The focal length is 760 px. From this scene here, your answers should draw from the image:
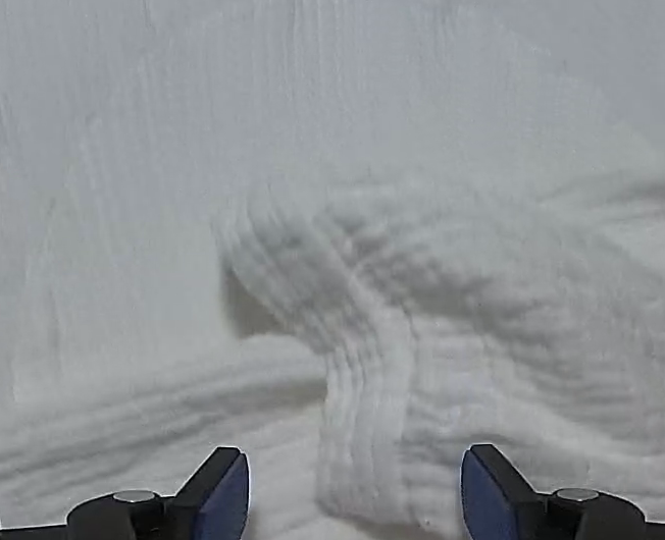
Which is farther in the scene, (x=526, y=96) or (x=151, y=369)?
(x=526, y=96)

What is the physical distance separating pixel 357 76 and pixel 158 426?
0.527 feet

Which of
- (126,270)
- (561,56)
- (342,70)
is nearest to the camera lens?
(126,270)

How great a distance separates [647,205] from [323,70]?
0.425ft

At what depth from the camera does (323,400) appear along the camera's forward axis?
201mm

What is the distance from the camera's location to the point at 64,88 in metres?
0.257

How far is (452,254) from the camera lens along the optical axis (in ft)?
0.638

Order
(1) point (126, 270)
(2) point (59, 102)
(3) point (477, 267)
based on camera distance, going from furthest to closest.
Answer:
(2) point (59, 102), (1) point (126, 270), (3) point (477, 267)

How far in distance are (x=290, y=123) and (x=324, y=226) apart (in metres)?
0.078

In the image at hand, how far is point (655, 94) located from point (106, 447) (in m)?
0.282

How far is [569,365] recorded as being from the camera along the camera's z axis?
0.618 feet

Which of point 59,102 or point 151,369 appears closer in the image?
point 151,369

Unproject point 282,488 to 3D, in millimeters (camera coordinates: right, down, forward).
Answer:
(-13, 56, 190)

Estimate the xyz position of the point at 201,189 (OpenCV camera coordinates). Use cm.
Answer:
(-4.2, -2.6, 24.2)

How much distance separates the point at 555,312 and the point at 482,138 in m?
0.109

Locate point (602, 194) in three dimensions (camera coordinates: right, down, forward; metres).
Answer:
(0.089, -0.025, 0.241)

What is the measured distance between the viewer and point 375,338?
198 mm

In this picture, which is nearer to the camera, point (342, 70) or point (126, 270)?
point (126, 270)

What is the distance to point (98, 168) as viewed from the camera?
0.783 feet

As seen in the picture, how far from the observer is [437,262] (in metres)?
0.194

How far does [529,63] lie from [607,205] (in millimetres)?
104

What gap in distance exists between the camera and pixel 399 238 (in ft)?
0.643

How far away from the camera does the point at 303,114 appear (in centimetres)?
26.9
